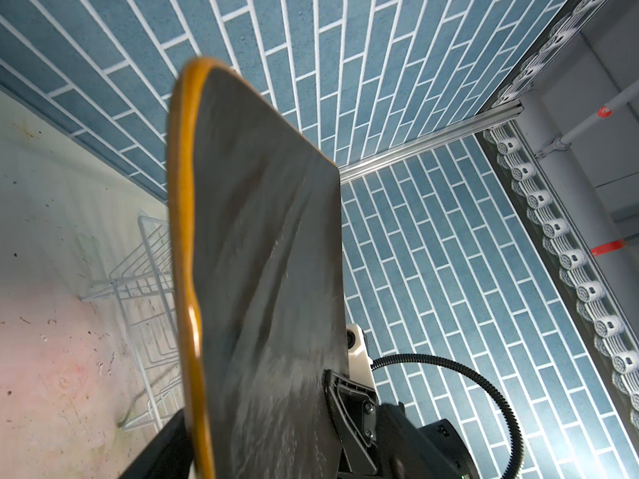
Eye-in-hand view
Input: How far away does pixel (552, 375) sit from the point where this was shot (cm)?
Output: 69.8 centimetres.
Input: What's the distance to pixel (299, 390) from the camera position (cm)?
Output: 13.5 centimetres.
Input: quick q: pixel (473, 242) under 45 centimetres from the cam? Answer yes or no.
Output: No.
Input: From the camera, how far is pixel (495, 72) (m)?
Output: 0.672 metres.
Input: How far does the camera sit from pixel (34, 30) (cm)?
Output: 26.5 centimetres.
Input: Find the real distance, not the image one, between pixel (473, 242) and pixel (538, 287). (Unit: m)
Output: 0.178 metres.
